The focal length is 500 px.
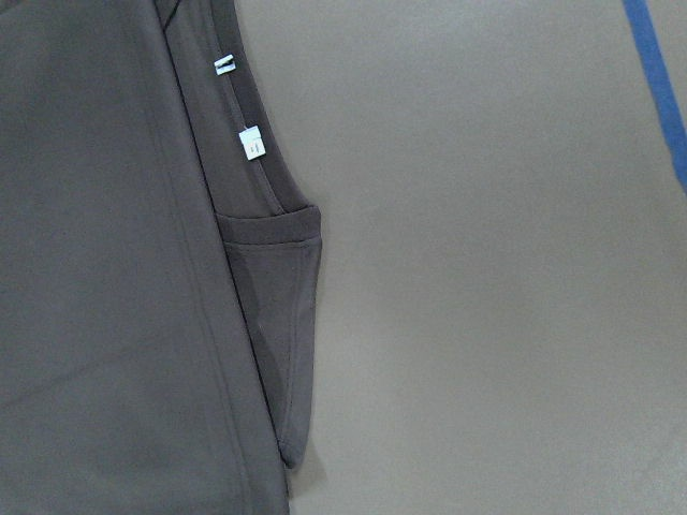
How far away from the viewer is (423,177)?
28.4cm

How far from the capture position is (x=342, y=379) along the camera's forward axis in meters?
0.30

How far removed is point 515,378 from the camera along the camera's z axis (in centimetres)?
27.4

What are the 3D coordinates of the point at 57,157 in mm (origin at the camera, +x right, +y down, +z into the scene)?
(-206, -71, 355)

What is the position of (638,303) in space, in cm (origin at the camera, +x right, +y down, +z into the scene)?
(15.1, 2.4, 25.5)

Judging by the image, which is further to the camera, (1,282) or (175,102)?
(1,282)

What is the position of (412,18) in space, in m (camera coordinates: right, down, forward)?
(0.039, -0.135, 0.282)

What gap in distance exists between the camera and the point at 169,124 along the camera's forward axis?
12.90 inches

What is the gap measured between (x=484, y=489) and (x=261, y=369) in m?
0.15

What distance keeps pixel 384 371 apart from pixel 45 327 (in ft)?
0.83

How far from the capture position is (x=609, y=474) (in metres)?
0.26

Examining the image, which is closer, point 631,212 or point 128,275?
point 631,212

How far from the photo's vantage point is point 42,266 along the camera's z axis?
361mm

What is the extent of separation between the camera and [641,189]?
252 millimetres

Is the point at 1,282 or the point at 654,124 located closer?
the point at 654,124

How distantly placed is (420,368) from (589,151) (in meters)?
0.15

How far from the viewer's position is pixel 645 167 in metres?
0.25

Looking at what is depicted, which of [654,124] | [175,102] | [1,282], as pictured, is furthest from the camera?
[1,282]

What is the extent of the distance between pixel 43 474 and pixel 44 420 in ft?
0.14

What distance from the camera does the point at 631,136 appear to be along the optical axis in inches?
9.95

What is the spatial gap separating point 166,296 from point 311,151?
0.14 m

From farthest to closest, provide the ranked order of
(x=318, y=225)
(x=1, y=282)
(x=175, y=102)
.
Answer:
(x=1, y=282), (x=175, y=102), (x=318, y=225)

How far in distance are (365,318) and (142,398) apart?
0.17 meters
